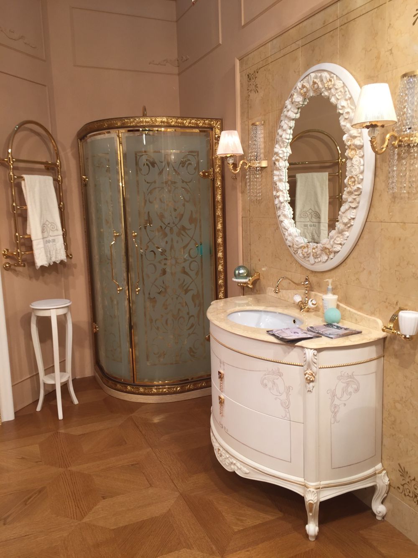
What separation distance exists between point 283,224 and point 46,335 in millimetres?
2093

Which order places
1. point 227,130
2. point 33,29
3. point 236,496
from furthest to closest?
point 33,29
point 227,130
point 236,496

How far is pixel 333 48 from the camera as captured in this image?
6.93 feet

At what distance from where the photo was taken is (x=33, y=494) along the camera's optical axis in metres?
2.35

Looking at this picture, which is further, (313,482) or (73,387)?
(73,387)

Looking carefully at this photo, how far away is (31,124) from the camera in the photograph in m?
3.44

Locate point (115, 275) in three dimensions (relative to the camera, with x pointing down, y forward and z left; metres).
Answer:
(-0.02, 3.39, 0.66)

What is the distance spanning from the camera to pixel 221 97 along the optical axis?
3186mm

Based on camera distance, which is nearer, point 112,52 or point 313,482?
point 313,482

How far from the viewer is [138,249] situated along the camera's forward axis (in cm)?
328

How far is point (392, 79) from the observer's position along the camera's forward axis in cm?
183

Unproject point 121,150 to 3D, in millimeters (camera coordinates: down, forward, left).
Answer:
(-860, 3189, 586)

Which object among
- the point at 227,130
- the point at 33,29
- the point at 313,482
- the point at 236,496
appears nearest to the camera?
the point at 313,482

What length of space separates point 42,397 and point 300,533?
2062 mm

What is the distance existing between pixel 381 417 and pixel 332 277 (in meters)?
0.66

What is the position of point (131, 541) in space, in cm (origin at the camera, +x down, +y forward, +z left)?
(111, 201, 33)

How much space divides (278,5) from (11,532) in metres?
2.83

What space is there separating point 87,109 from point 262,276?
1988 mm

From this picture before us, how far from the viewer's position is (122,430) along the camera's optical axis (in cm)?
298

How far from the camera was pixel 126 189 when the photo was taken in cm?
322

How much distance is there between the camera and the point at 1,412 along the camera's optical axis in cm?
317

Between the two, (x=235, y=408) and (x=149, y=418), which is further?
(x=149, y=418)

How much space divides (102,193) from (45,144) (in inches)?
25.6
